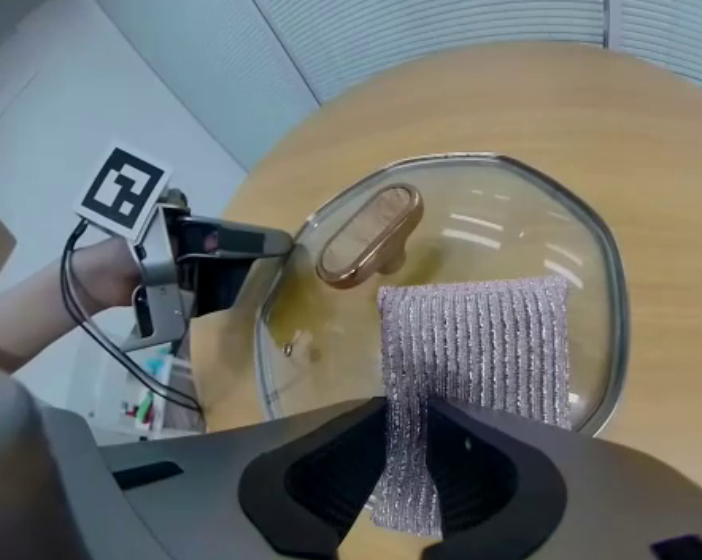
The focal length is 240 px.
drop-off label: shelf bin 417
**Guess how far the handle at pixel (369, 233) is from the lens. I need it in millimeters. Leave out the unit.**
130

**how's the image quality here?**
bright and fairly clear, a bit soft

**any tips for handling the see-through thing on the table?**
hold it steady by the rim or the knob and don't press too hard, since it looks like glass.

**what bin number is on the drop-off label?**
the label says bin 417.

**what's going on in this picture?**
a gripper is holding a shiny ribbed cloth over a clear pot lid on a round wooden table, while a second gripper worn on someone's arm holds the lid's edge.

